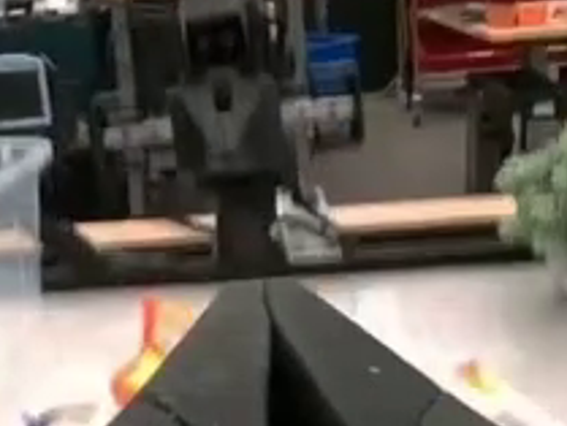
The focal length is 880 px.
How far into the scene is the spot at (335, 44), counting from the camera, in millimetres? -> 4009
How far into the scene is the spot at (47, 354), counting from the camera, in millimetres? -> 661
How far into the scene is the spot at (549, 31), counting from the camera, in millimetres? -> 3057
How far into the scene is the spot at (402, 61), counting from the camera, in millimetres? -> 4713
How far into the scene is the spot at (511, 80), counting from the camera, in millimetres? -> 3176
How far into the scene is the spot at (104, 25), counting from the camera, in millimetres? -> 2813
